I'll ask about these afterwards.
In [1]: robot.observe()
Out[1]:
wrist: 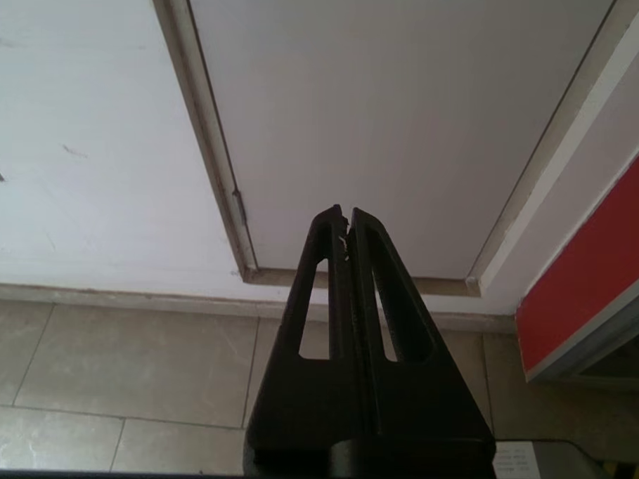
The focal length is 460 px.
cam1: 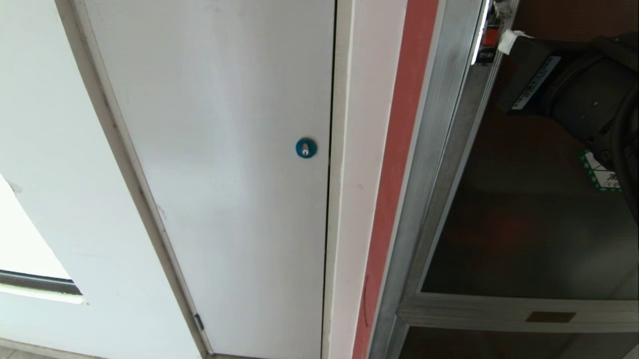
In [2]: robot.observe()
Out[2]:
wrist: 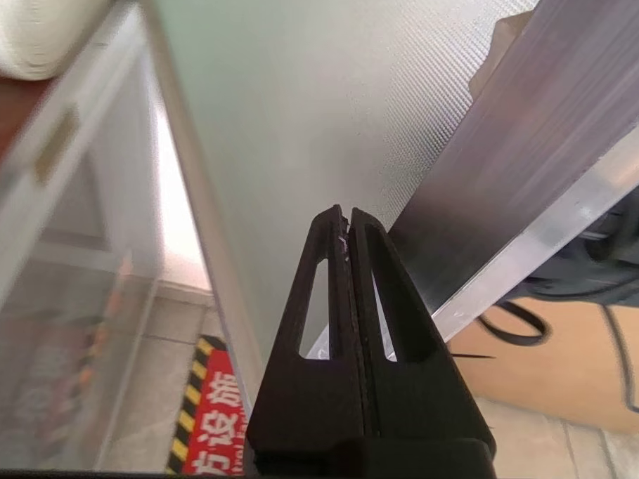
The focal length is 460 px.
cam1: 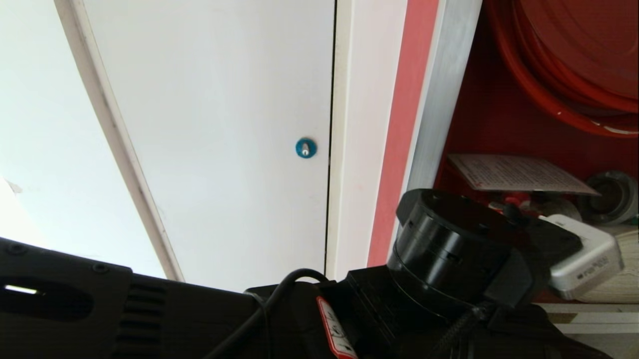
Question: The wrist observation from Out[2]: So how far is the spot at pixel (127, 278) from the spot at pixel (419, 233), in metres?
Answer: 0.848

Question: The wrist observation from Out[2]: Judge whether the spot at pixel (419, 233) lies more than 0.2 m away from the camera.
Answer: nope

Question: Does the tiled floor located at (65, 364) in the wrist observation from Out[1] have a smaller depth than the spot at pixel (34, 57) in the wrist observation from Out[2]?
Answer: nope

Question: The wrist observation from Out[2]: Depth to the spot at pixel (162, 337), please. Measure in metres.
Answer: 1.180

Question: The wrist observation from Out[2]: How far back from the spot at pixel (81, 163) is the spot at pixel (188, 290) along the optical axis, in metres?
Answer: 0.696

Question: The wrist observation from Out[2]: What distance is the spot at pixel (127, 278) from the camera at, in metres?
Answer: 0.874

